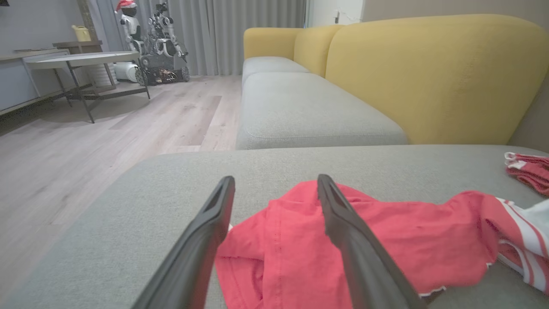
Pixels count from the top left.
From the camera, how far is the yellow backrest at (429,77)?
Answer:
Approximately 638 mm
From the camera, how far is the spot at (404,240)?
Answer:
Approximately 206 mm
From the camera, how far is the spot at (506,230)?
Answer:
Approximately 188 mm
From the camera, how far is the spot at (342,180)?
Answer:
Approximately 357 mm
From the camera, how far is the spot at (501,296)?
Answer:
Approximately 199 mm
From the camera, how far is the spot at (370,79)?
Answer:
Approximately 960 mm
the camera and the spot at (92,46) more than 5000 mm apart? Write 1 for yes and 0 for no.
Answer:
0
